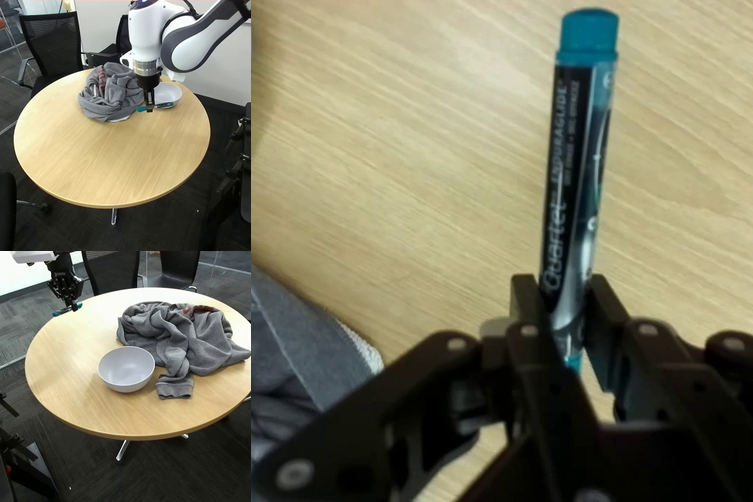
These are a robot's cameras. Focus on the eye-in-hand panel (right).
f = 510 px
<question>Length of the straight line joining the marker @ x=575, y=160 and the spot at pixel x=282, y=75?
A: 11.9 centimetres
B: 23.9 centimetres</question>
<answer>B: 23.9 centimetres</answer>
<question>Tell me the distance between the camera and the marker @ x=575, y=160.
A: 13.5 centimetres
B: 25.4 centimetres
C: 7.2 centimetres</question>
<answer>A: 13.5 centimetres</answer>
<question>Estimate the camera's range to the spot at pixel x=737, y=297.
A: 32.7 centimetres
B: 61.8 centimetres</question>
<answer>A: 32.7 centimetres</answer>
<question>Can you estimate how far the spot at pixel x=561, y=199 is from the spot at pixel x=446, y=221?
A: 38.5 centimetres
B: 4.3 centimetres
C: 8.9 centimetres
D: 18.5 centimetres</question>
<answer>D: 18.5 centimetres</answer>
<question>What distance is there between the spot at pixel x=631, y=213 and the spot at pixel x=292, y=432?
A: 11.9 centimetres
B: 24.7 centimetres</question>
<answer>B: 24.7 centimetres</answer>
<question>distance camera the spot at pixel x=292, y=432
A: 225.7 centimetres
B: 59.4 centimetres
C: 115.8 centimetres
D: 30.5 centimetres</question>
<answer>D: 30.5 centimetres</answer>
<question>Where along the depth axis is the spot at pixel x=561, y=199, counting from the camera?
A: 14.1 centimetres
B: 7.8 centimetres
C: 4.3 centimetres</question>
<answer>A: 14.1 centimetres</answer>
